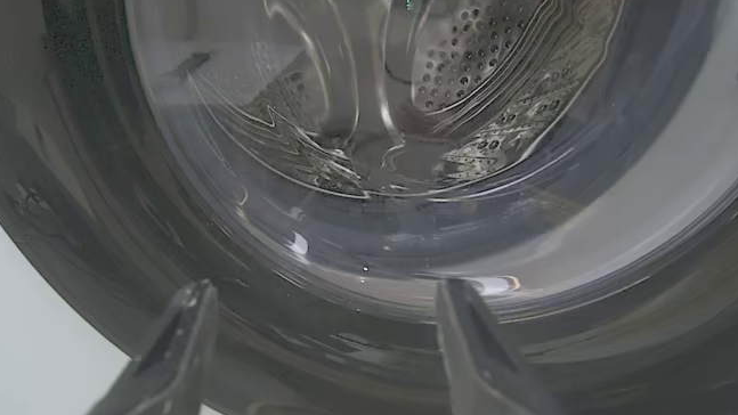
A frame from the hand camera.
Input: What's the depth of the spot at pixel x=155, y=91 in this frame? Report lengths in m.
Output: 0.315
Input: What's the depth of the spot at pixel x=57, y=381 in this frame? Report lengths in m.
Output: 0.390
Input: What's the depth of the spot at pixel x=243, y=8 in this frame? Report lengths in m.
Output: 0.330
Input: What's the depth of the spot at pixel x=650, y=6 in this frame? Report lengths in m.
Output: 0.340
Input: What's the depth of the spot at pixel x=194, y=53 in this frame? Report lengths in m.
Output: 0.322
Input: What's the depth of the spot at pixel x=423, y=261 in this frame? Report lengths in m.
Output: 0.388
